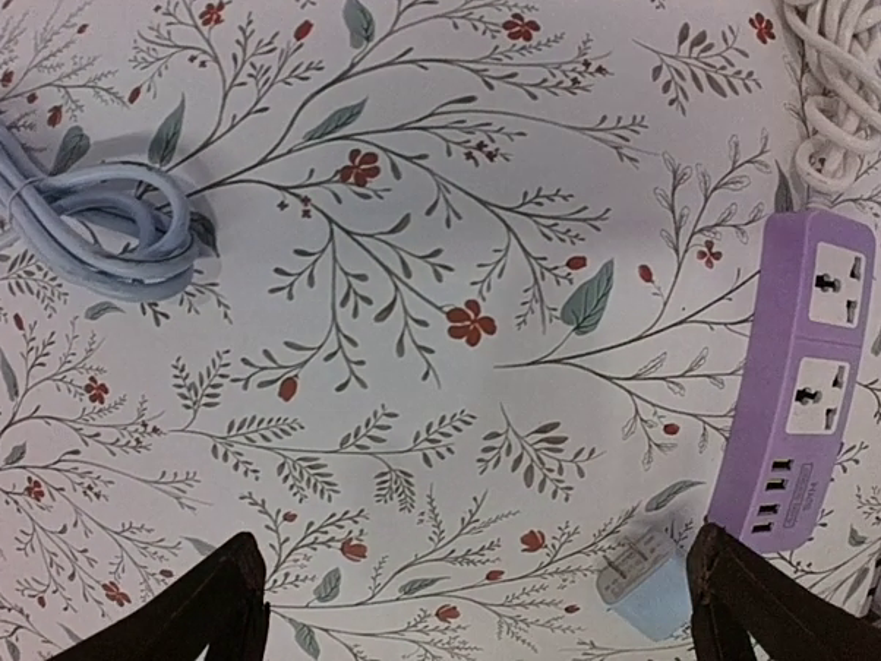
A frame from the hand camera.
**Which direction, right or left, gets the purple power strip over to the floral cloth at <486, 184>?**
Left

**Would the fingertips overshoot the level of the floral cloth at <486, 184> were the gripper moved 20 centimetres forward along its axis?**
Yes

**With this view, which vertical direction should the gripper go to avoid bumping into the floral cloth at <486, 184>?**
Down

